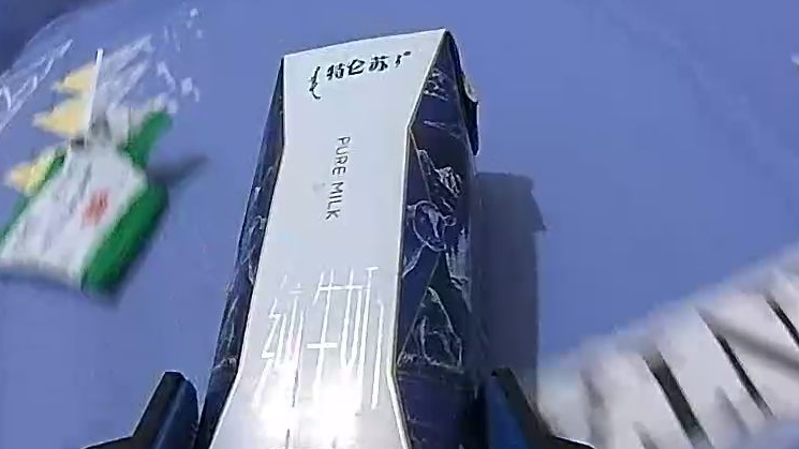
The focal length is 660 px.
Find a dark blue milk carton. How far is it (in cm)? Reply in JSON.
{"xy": [359, 296], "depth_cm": 10.7}
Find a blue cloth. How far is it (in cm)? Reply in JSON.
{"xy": [606, 28], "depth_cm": 21.5}
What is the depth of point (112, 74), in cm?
33.9
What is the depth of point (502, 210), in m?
0.182
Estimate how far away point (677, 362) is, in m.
0.135
